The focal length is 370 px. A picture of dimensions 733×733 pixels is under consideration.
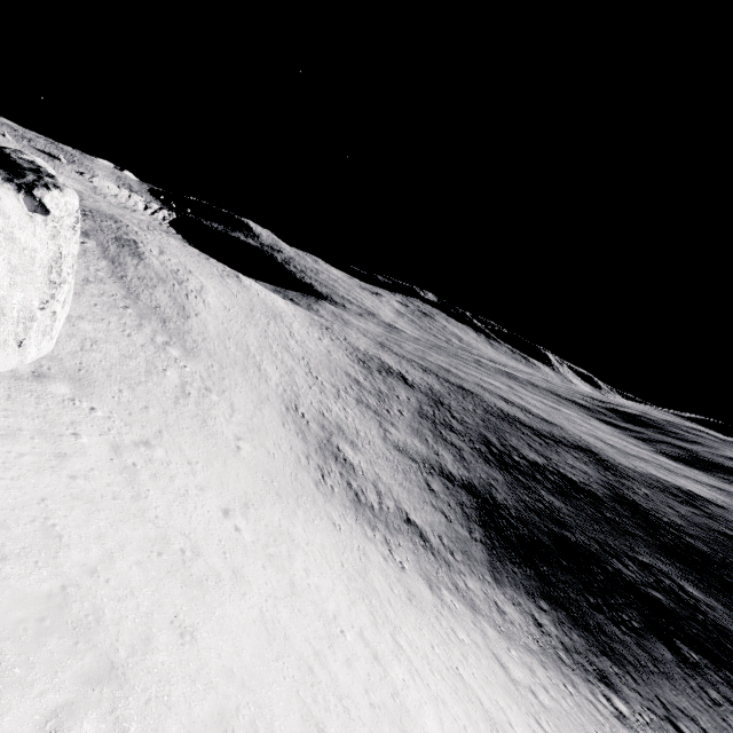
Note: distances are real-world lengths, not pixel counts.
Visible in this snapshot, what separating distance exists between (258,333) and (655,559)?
55.5 meters

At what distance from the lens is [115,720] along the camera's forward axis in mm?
6375

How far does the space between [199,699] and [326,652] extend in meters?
6.48

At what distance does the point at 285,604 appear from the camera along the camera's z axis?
1401cm

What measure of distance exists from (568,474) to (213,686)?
212 feet

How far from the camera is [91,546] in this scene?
9.62m

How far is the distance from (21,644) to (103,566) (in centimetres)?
293

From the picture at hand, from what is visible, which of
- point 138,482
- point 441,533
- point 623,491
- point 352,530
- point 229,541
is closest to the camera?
point 138,482

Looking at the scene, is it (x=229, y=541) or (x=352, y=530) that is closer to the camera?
(x=229, y=541)

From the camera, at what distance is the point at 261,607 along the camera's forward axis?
12.7 m

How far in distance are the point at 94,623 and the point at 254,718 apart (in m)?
4.17

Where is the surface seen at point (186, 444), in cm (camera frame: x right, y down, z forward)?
(-981, 427, 1994)

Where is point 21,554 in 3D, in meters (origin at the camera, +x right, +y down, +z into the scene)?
(-7.58, 4.14, 8.05)

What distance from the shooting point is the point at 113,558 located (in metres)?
9.81

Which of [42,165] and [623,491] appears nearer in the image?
[42,165]

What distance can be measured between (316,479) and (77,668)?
23.4m

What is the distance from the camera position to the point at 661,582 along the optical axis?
4059 cm

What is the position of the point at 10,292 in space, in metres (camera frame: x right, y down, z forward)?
(-13.17, -2.74, 13.57)

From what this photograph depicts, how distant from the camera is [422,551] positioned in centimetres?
3106

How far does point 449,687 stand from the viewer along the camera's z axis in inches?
681

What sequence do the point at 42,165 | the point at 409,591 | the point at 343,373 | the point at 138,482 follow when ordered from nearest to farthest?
the point at 138,482 → the point at 42,165 → the point at 409,591 → the point at 343,373

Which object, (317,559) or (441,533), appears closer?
(317,559)

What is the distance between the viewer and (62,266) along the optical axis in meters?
16.2
